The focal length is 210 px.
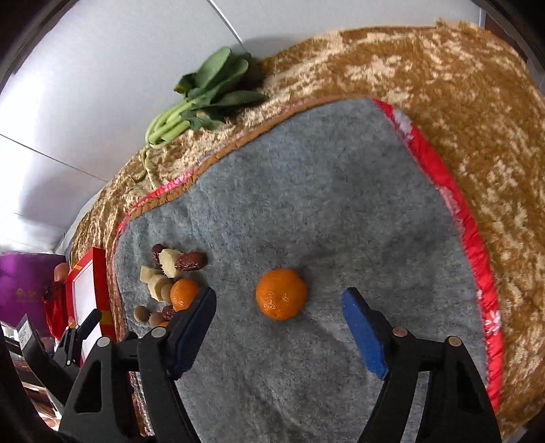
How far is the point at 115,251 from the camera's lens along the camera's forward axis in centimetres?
24.7

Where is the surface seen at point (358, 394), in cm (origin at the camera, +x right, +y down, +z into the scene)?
(5.5, 11.1, 10.5)

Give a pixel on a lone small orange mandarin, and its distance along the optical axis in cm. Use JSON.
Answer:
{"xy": [281, 294], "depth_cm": 13.5}

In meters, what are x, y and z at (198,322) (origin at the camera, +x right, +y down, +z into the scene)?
(-0.036, 0.040, 0.084)

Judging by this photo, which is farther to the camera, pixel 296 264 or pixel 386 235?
pixel 296 264

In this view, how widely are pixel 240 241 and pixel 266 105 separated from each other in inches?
5.77

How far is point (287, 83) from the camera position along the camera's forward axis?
7.28 inches

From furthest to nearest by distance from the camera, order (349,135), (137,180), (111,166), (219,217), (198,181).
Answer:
(111,166) → (137,180) → (198,181) → (219,217) → (349,135)

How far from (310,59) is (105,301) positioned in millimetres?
465

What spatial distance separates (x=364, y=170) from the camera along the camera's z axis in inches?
5.33

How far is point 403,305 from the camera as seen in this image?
11.5cm

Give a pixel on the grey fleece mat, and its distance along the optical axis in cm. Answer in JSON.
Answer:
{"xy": [324, 191], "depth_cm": 14.8}

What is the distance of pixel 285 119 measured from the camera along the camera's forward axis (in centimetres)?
15.8

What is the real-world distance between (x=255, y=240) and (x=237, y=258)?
0.90 inches

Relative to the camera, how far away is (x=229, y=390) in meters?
0.143

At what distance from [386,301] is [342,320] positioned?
3.3 cm

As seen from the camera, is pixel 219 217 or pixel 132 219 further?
pixel 132 219

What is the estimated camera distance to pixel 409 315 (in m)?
0.111

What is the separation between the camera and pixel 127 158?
0.994 ft
